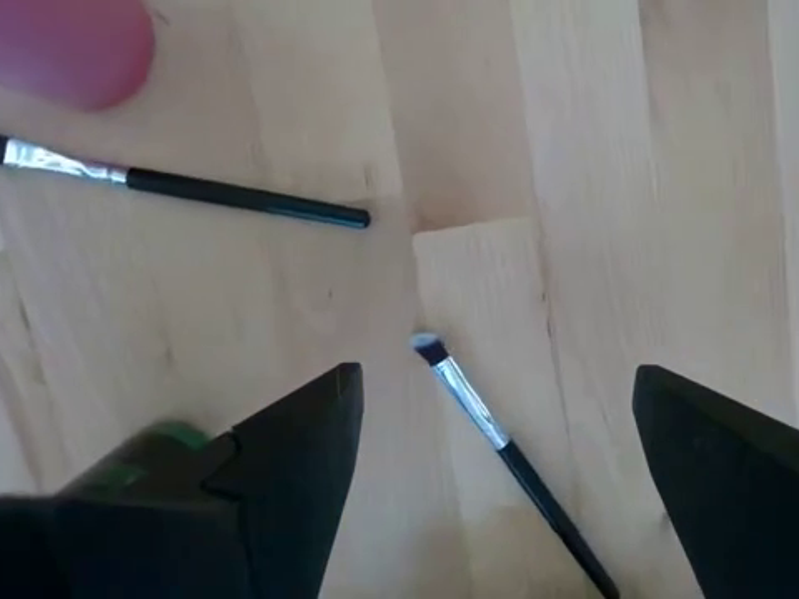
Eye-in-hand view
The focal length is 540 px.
1. If the red bottle @ x=62, y=49 slid sideways at a constant speed, which way, left or right, would get it out of the photo later?
right
2. Would an arrow drawn from the gripper pointing toward the red bottle @ x=62, y=49 aim to the left or right?
left
